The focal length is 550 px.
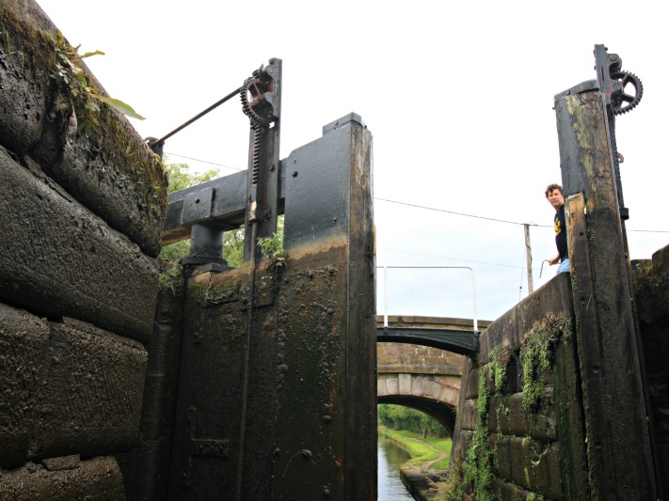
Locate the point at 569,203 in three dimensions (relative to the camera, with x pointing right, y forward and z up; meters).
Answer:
(1.96, 4.57, 0.39)

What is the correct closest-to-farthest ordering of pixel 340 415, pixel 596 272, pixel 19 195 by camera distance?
pixel 19 195 < pixel 340 415 < pixel 596 272

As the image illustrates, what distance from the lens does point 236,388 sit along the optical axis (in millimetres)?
4299

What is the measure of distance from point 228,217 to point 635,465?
3.97m

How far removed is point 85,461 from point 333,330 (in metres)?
1.79

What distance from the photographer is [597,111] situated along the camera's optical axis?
4.72m

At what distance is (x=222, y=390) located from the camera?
442 centimetres

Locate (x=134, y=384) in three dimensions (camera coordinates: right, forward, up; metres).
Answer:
(-1.06, 2.94, -0.71)

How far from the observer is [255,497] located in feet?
12.9

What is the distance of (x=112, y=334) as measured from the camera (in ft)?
9.11

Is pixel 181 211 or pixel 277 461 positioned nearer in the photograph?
pixel 277 461

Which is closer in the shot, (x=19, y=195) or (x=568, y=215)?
(x=19, y=195)

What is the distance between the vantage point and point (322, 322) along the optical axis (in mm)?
3929

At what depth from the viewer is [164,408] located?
461 cm

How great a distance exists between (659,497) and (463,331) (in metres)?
7.00

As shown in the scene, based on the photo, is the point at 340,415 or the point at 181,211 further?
the point at 181,211

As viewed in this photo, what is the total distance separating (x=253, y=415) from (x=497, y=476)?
149 inches

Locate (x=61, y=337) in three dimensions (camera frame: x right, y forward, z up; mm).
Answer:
(-1148, 2327, -368)

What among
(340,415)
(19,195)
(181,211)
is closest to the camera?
(19,195)

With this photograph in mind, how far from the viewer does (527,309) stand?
5637 mm

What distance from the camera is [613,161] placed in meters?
5.22

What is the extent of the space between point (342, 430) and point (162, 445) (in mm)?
1794

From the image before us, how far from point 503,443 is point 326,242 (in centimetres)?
365
